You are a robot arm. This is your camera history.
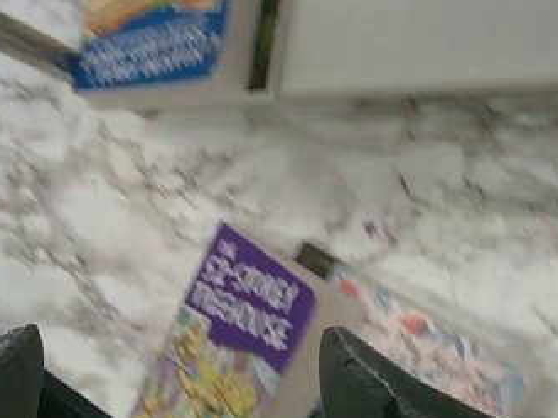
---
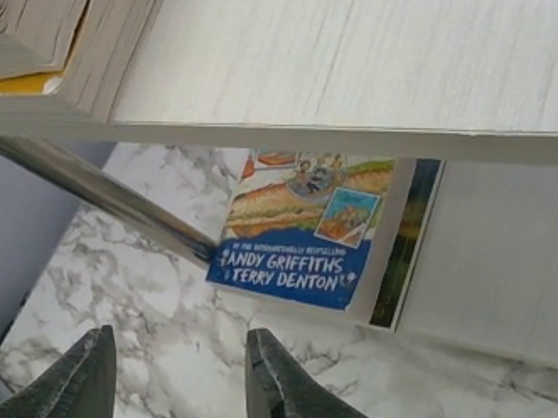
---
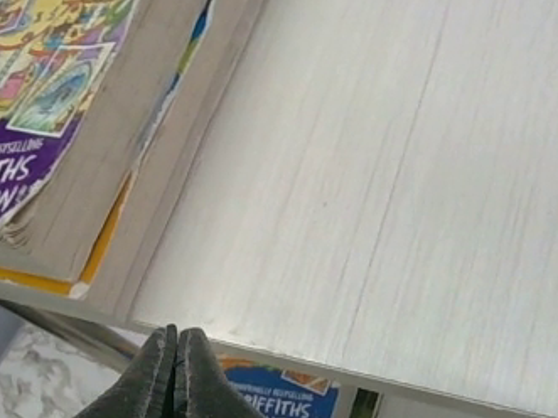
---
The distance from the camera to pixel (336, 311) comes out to 19.4 cm.
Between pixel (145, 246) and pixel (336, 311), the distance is 7.4 cm.
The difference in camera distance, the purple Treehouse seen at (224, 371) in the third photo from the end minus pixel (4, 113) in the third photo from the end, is -23.3 cm.
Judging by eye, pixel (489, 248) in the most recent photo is 18.5 cm from the camera.
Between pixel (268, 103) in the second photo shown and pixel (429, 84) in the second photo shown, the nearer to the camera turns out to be pixel (429, 84) in the second photo shown.
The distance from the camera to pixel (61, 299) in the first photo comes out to 55.8 cm.
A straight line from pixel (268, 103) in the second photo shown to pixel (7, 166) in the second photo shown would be 62.8 cm long.
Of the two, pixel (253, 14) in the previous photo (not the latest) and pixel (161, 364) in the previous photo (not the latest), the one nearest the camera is pixel (253, 14) in the previous photo (not the latest).
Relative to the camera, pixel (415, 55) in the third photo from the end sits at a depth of 37.2 cm.
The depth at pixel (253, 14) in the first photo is 40.5 cm.
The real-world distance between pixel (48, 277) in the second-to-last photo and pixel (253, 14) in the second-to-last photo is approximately 62.9 cm.
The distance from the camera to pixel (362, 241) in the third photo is 20.2 cm.
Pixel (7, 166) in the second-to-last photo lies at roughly 73.5 cm from the camera.
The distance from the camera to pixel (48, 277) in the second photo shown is 75.9 cm.
